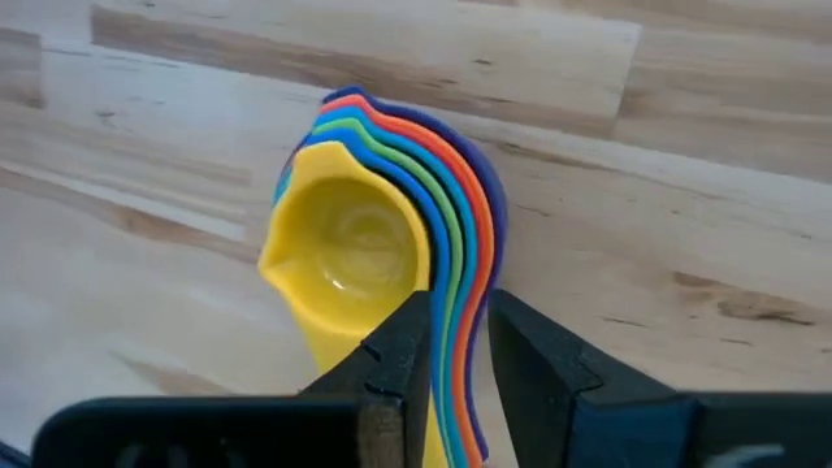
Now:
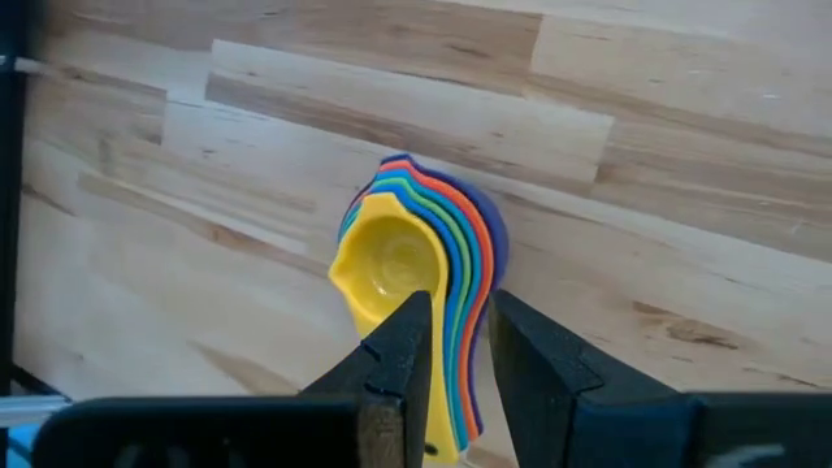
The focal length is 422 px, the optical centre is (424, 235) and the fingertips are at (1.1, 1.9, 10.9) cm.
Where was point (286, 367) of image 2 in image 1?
[235, 380]
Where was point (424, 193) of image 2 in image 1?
[387, 139]
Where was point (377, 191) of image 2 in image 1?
[318, 141]
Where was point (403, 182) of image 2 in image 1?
[355, 125]
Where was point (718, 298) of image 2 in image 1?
[788, 261]
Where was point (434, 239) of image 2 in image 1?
[408, 207]
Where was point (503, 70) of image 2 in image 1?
out of view
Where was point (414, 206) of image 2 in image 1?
[373, 159]
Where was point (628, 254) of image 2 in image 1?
[666, 212]
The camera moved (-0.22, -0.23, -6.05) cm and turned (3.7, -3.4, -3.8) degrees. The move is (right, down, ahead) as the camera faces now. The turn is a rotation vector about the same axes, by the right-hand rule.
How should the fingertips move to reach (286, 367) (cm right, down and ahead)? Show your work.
In image 1: (235, 380)
Lens distortion: small
Without the rotation = (235, 380) rotated by (-3.7, 3.4, 3.8) degrees = (250, 395)
Disparity in x = 250 - 286 = -36 px
Pixels from centre = 250 - 424 = -174 px
Depth = (focal length · move right - pixels from centre · move ahead) / disparity = (422 · (-0.22) - (-174) · (-6.05)) / (-36) = (-92.84 - 1052.7) / (-36) = -1145.54 / (-36) = 31.8 cm
Right of the camera = (x - centre x) · depth / focal length = (286 - 424) · 31.8 / 422 = -10.4 cm
Down from the camera = (y - centre y) · depth / focal length = (367 - 235) · 31.8 / 422 = 9.9 cm
From the fingertips = (right, down, depth) - fingertips = (-10.4, 9.9, 31.8) - (1.1, 1.9, 10.9) = (-11.5, 8.0, 20.9) cm
Between the fingers? no
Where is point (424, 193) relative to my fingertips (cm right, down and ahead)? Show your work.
In image 1: (387, 139)
Lens distortion: small
Without the rotation = (387, 139) rotated by (-3.7, 3.4, 3.8) degrees = (418, 166)
Disparity in y = 166 - 193 = -27 px
Pixels from centre = 166 - 235 = -69 px
Depth = (focal length · move down - pixels from centre · move ahead) / disparity = (422 · (-0.23) - (-69) · (-6.05)) / (-27) = (-97.06 - 417.45) / (-27) = -514.51 / (-27) = 19.1 cm
Right of the camera = (x - centre x) · depth / focal length = (424 - 424) · 19.1 / 422 = 0.0 cm
Down from the camera = (y - centre y) · depth / focal length = (193 - 235) · 19.1 / 422 = -1.9 cm
From the fingertips = (right, down, depth) - fingertips = (0.0, -1.9, 19.1) - (1.1, 1.9, 10.9) = (-1.1, -3.8, 8.2) cm
Between the fingers? no
